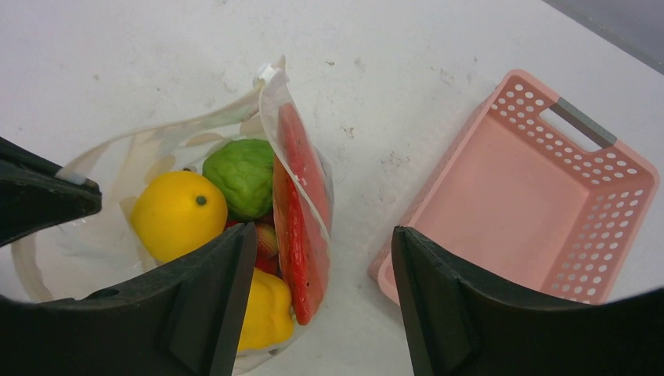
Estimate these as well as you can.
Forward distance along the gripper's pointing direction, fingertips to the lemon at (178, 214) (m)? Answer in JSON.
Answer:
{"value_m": 0.048}
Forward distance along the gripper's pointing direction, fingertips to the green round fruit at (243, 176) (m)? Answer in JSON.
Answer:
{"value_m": 0.102}
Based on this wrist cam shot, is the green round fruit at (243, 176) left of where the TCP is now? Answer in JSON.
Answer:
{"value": true}
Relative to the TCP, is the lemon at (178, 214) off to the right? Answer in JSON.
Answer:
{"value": false}
